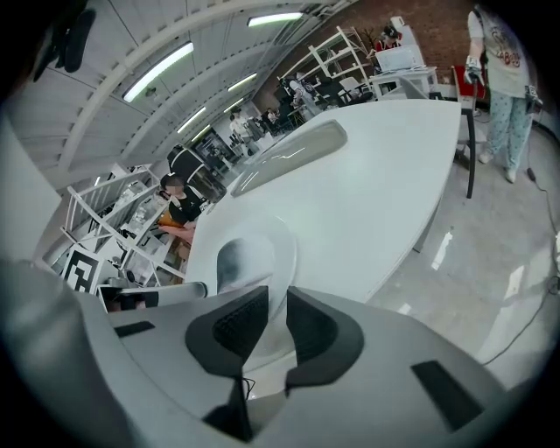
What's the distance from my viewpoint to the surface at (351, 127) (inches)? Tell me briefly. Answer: The surface at (351, 127) appears at a camera distance of 10.6 inches.
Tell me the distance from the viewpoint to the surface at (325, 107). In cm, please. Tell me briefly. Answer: The camera is separated from the surface at (325, 107) by 306.2 centimeters.
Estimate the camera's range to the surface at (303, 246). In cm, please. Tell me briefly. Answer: The surface at (303, 246) appears at a camera distance of 14.9 centimeters.
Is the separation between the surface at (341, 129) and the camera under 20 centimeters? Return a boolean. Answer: false
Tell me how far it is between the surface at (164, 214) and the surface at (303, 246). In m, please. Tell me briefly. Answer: Between the surface at (164, 214) and the surface at (303, 246), the distance is 2.024 meters.
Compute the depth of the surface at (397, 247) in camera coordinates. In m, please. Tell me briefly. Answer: Measured from the camera, the surface at (397, 247) is 0.090 meters away.
